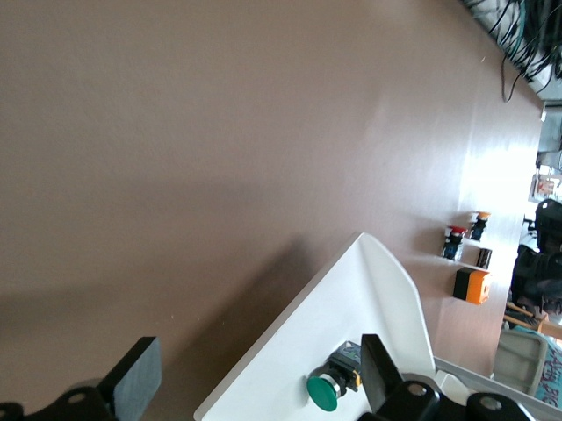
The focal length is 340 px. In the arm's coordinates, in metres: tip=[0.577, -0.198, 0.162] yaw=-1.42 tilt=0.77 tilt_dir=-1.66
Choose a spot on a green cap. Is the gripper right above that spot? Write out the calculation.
Green cap: at (322, 394)
Going straight down, the gripper lands at: (130, 252)
Offset right in the picture ≈ 0.137 m
Offset up in the picture ≈ -0.169 m
Picture right, in the arm's axes = (cos(yaw), sin(yaw)) = (cos(-1.42), sin(-1.42)) = (0.150, -0.989)
Picture up, in the arm's axes = (-sin(yaw), cos(yaw)) = (0.989, 0.150)
Move = offset right · picture right + offset up · picture up = 0.137 · (0.150, -0.989) + (-0.169) · (0.989, 0.150) = (-0.147, -0.161) m
Target = tip + move = (0.577, -0.198) + (-0.147, -0.161) = (0.430, -0.359) m
Distance to move = √((-0.147)² + (-0.161)²) = 0.218 m
Lined up (within 0.02 m)? 0.218 ≥ 0.02, so no
